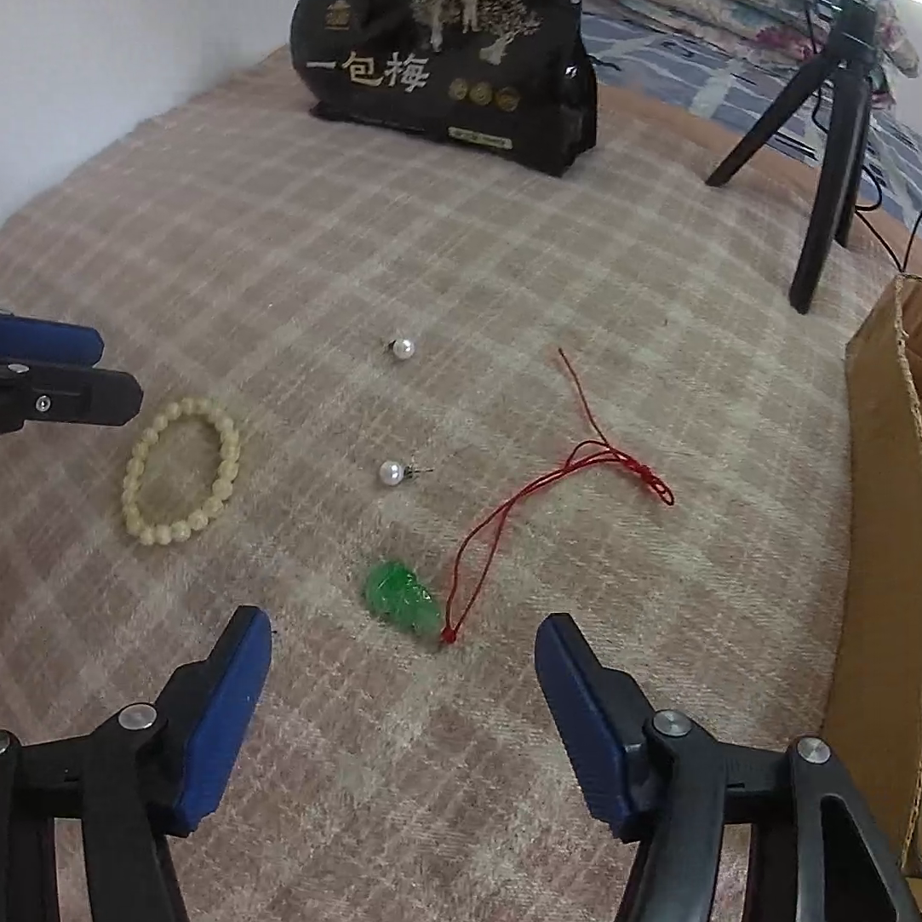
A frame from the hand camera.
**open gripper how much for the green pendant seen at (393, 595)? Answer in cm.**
1.7 centimetres

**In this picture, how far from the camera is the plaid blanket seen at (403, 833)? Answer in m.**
0.128 metres

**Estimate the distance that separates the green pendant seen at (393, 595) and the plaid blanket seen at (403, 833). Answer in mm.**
76 millimetres

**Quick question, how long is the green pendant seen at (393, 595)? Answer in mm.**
27 millimetres

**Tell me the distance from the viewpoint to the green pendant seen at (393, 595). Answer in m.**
0.165 metres

